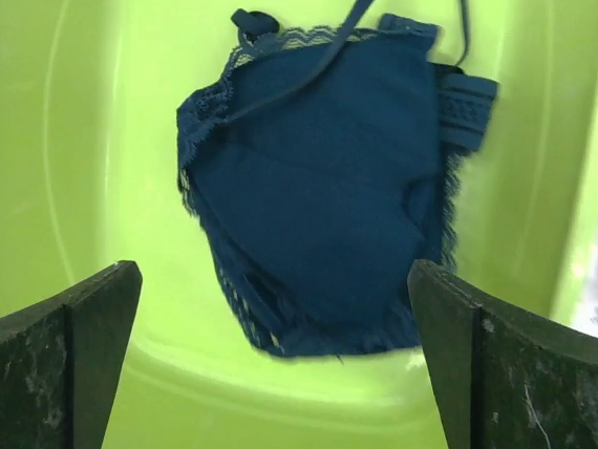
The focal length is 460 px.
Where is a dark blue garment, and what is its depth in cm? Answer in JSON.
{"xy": [323, 134], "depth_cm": 21.4}
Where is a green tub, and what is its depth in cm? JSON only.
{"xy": [104, 35], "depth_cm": 27.2}
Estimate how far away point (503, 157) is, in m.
0.231
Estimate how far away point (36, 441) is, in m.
0.089
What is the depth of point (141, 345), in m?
0.305
